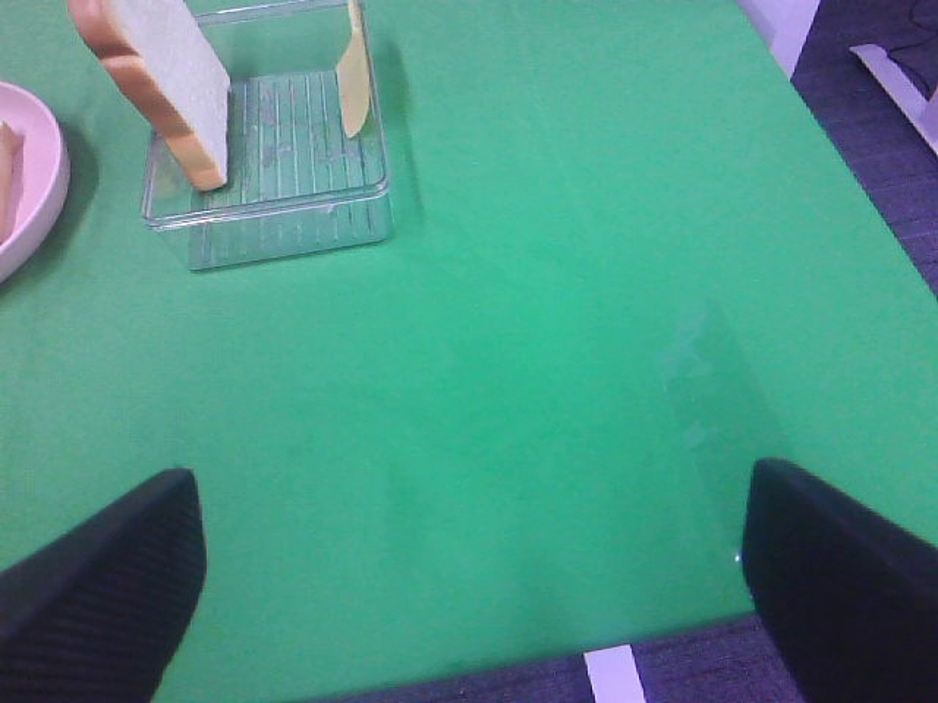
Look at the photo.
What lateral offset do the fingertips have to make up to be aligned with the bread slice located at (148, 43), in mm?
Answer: 163 millimetres left.
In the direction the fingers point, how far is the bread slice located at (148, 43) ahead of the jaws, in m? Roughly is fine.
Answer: 0.32 metres.
